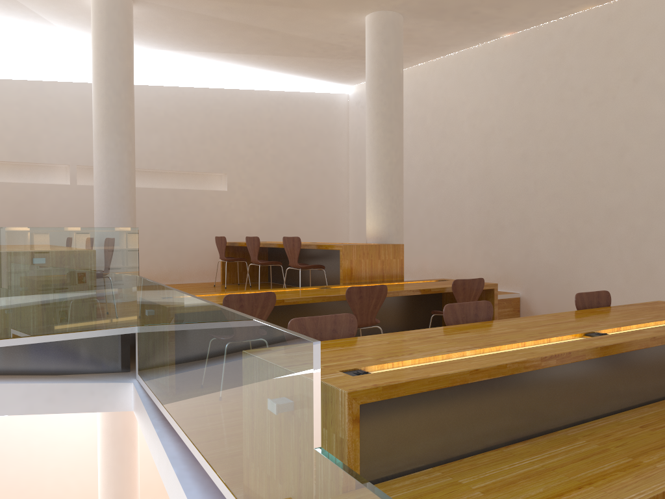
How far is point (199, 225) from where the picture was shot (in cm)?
855

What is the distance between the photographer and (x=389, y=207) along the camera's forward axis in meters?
6.39

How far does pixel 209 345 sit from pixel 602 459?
1693 mm

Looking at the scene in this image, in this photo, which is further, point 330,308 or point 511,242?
point 511,242

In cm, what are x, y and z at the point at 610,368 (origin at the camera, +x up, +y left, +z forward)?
(-52, -122, 253)

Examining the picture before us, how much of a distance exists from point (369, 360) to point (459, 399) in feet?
1.20

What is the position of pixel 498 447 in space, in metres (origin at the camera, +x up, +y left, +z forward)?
(-0.74, -0.62, 2.16)

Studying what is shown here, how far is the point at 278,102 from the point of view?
30.2 ft

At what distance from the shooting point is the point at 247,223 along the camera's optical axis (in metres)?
8.95

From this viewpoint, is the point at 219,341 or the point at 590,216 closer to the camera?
the point at 219,341

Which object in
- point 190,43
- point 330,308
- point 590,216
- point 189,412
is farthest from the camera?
point 190,43

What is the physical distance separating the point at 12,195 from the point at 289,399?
6.73 metres

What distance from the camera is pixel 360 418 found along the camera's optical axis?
71.5 inches

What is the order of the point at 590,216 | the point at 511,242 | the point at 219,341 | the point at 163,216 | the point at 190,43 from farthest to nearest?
1. the point at 163,216
2. the point at 190,43
3. the point at 511,242
4. the point at 590,216
5. the point at 219,341

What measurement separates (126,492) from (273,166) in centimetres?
510

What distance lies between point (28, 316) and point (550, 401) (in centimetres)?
348

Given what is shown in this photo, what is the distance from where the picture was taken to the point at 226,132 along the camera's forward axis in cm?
874

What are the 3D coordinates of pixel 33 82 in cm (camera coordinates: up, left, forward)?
(213, 381, 734)

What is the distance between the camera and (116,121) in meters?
6.08

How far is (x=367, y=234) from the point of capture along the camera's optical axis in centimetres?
653

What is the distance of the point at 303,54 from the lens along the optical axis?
7.94 m

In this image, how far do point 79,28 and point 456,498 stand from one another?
23.8ft
